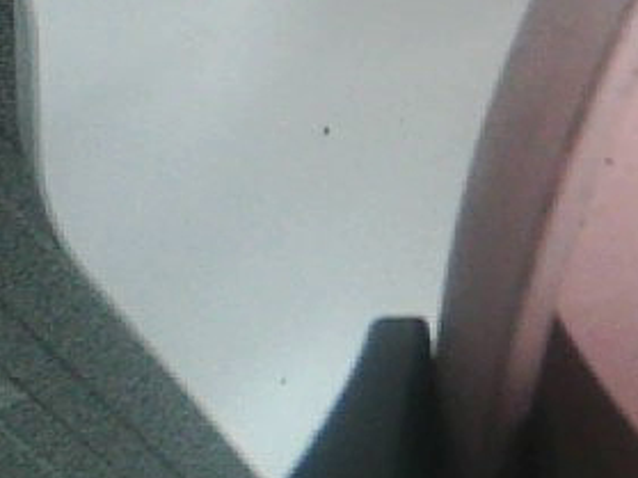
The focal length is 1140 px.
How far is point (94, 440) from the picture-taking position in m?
1.108

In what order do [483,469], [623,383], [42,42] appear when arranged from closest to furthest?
[483,469], [623,383], [42,42]

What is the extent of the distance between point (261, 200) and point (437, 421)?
112 mm

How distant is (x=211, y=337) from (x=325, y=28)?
63 millimetres

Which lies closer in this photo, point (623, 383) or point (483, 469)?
point (483, 469)

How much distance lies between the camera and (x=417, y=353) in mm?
107

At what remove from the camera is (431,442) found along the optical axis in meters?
0.102

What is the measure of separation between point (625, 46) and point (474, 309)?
0.028 m

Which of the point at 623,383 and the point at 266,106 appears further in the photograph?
the point at 266,106

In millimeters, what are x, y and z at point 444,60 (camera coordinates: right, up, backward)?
(23, 33, -211)

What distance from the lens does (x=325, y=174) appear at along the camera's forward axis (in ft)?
0.699

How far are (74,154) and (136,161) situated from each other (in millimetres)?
10

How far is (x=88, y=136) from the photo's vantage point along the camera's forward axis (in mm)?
192

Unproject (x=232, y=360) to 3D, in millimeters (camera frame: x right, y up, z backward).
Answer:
(-16, -23, -226)

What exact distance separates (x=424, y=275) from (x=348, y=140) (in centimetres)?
3.8

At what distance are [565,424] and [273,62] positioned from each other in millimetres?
120

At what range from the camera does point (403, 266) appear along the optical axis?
23.1 cm

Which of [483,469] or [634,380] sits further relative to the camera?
[634,380]

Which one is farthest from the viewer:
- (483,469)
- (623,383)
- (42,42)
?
(42,42)

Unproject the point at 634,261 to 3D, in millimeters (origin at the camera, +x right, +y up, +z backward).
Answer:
(34, -3, -121)

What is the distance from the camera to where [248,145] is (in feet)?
0.669

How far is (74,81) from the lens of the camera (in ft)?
0.610

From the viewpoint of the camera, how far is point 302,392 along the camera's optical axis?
0.237m
